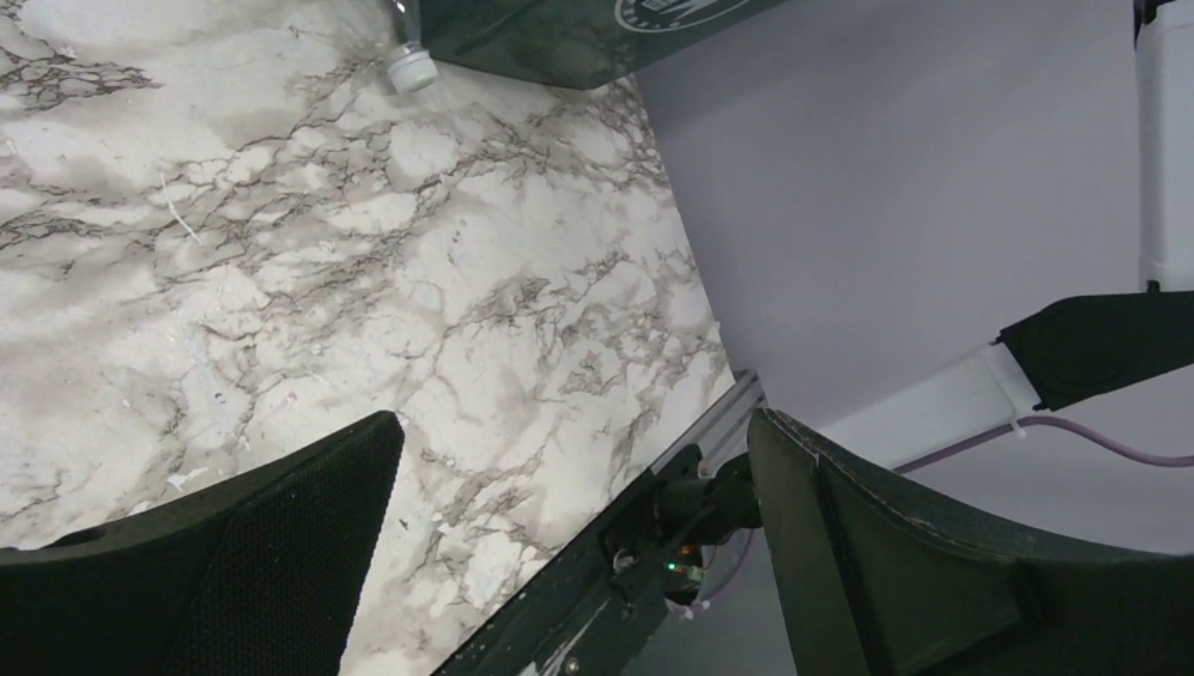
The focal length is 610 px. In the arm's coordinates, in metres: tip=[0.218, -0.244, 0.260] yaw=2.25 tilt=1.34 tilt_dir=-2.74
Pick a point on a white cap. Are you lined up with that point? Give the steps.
White cap: pixel (411, 71)
Going straight down, the gripper lands at: (191, 492)
Error right in the picture ≈ 0.067 m
Error up in the picture ≈ 0.287 m
Picture right, in the arm's axes = (cos(yaw), sin(yaw)) = (cos(2.25), sin(2.25)) = (-0.628, 0.778)
Picture up, in the arm's axes = (-sin(yaw), cos(yaw)) = (-0.778, -0.628)
Move = error right * picture right + error up * picture up = 0.067 * (-0.628, 0.778) + 0.287 * (-0.778, -0.628) = (-0.265, -0.128) m
Target = tip + move = (0.218, -0.244) + (-0.265, -0.128) = (-0.047, -0.372) m
Distance to move = sqrt((-0.265)^2 + (-0.128)^2) = 0.294 m
Lined up (within 0.02 m)? 0.294 >= 0.02, so no
